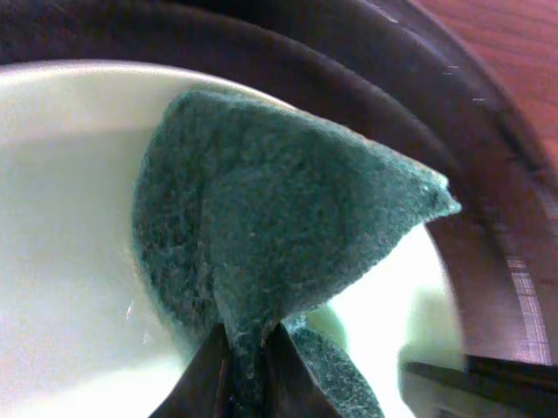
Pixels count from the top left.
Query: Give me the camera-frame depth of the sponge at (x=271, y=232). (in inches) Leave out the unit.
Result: 4.0
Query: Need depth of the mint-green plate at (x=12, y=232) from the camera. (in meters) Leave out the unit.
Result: 0.083
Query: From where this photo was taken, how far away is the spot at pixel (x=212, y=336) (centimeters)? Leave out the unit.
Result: 8.2
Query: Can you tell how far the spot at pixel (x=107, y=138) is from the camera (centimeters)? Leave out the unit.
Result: 9.9
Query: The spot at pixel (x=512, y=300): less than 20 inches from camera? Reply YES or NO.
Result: YES
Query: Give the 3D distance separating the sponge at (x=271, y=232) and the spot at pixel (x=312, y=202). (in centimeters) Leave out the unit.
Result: 1.5
